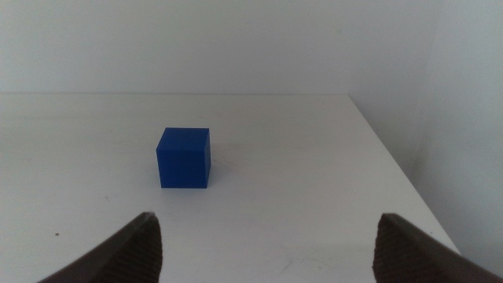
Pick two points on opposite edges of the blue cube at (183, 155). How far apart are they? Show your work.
Physical span: about 6.9 cm
Endpoints: (183, 128), (183, 188)
Span in pixels = 188 - 128 = 60 px
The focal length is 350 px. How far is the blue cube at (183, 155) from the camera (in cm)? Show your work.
Depth = focal length * physical span / span in pixels = 350 * 6.9 / 60 = 40.2 cm
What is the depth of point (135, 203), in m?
0.38
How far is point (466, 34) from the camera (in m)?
0.54
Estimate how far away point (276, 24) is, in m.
0.61
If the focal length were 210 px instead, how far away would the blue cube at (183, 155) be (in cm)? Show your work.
Depth = focal length * physical span / span in pixels = 210 * 6.9 / 60 = 24.1 cm
